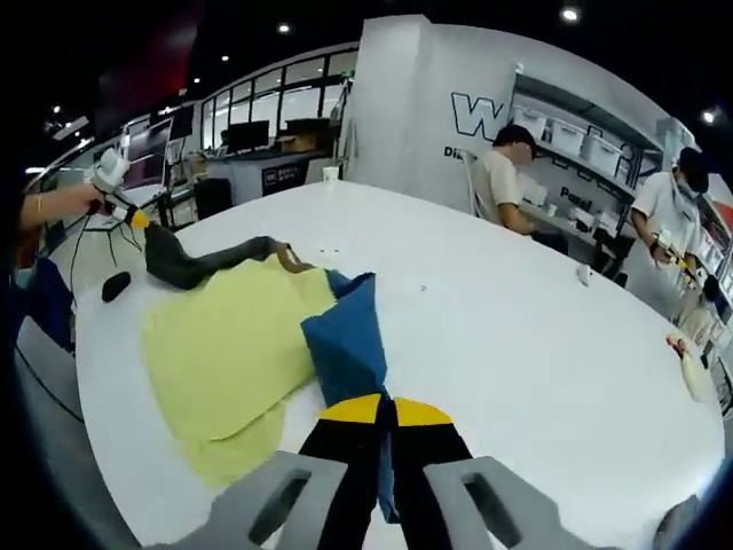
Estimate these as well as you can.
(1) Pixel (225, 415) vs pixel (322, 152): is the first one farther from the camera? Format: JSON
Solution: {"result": false}
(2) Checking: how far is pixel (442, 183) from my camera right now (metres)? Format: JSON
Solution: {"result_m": 2.42}
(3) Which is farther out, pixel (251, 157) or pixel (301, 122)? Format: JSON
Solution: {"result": "pixel (301, 122)"}
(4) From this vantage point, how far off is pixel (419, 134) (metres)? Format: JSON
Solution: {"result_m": 2.24}
